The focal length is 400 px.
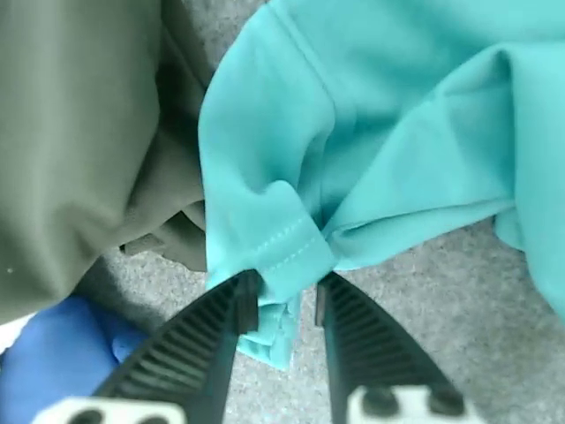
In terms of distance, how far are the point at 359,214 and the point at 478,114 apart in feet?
0.16

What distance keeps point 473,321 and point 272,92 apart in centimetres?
13.9

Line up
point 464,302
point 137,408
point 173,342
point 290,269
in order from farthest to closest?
point 464,302, point 290,269, point 173,342, point 137,408

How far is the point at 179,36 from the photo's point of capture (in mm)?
136

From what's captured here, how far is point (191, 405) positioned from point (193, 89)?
3.95 inches

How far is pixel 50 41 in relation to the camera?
9.9 centimetres

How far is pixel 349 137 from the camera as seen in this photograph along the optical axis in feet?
0.46

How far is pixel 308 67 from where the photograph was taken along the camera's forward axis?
0.13 metres

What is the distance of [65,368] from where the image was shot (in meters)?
0.15

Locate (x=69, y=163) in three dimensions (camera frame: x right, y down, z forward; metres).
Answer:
(-0.053, -0.012, 0.101)

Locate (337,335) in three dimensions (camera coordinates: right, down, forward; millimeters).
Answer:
(14, 30, 99)

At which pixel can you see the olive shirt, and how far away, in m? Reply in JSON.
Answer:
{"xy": [79, 132], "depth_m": 0.101}

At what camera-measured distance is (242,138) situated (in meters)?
0.13

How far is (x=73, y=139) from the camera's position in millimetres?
101

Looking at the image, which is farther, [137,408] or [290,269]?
[290,269]

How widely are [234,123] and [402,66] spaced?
6.0 centimetres

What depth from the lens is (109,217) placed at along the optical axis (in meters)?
0.11

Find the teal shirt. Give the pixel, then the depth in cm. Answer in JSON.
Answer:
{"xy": [352, 114], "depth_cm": 13.7}

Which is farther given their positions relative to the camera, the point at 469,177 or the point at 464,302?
the point at 464,302
